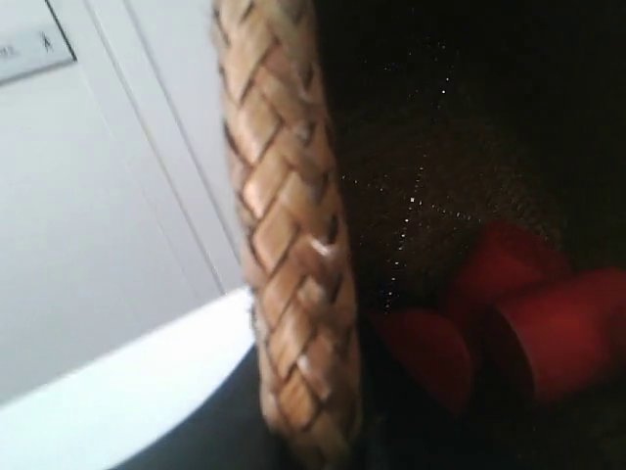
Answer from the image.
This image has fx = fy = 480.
1. Depth to the spot at (55, 103), please. Tell me briefly.
I'd estimate 57.1 centimetres.
2. What distance separates the spot at (92, 316) from the camera? Tell me briefly.
Its depth is about 64.2 centimetres.
3. Checking: how far is the spot at (157, 143) from my camera right now? Tell me briefly.
Roughly 62.6 centimetres from the viewpoint.
4. distance from camera to the spot at (154, 170)? Tell me briefly.
Somewhere near 62.8 centimetres.
5. How far into the scene is the spot at (141, 90), counting from the camera? Tell me briefly.
Looks like 61.2 centimetres.
6. The spot at (163, 95) — depth? Tell me briefly.
It's roughly 62.2 centimetres from the lens.
7. I'd like the distance from the camera to the spot at (195, 133). Tell me briefly.
64.4 centimetres.
